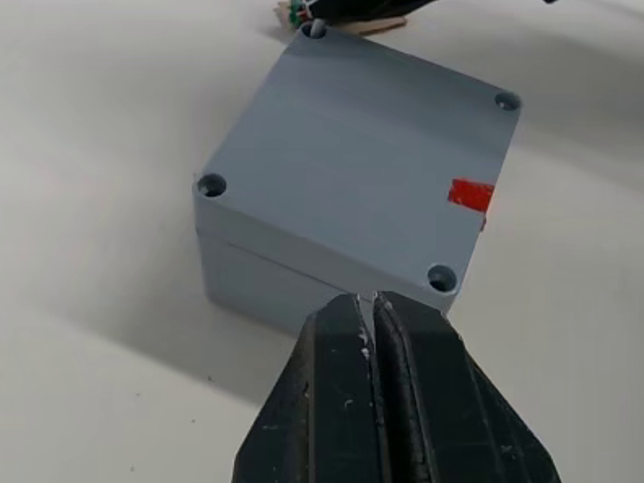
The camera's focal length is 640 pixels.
The surface at x=319, y=57 and the surface at x=402, y=452 are 14.3 centimeters apart.
The surface at x=491, y=418 lies at a distance from the surface at x=456, y=98 of about 13.5 centimeters.
distance from the surface at x=207, y=329 to the surface at x=113, y=208 is roughly 5.6 centimeters
